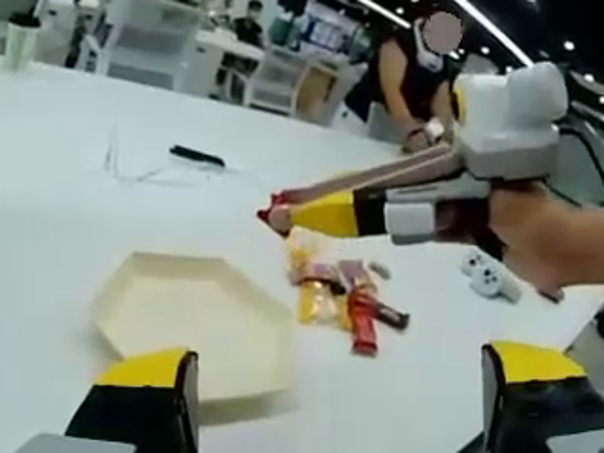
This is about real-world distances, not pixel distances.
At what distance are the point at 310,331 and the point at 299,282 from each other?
9.1 cm

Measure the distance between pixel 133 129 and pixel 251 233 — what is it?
0.389m

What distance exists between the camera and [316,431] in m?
0.346

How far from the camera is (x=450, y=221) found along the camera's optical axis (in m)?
0.239

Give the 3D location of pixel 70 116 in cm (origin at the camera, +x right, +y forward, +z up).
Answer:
(-48.5, 70.9, 20.8)

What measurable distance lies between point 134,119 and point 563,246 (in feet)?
2.835

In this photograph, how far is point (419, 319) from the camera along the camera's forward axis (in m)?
0.587

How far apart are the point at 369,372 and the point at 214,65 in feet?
9.484

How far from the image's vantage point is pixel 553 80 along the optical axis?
197 millimetres

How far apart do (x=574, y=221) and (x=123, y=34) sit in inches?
78.55

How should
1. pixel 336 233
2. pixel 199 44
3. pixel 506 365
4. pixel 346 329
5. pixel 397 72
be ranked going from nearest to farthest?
pixel 506 365
pixel 336 233
pixel 346 329
pixel 397 72
pixel 199 44

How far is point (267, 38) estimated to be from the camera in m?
3.867

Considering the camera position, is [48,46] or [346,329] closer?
[346,329]

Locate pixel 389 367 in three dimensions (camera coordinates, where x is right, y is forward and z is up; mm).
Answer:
(104, 466, -176)

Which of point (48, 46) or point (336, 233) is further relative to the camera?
point (48, 46)

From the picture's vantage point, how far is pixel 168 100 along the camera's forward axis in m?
1.057

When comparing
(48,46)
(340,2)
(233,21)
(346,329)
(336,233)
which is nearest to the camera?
(336,233)

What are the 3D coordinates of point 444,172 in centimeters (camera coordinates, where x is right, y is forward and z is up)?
(9.6, 25.6, 3.5)

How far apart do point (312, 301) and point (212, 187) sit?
1.016 feet

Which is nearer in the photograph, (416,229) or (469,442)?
(416,229)

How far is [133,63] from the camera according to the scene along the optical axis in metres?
1.765

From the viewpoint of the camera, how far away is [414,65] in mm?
1581

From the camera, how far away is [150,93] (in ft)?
3.462
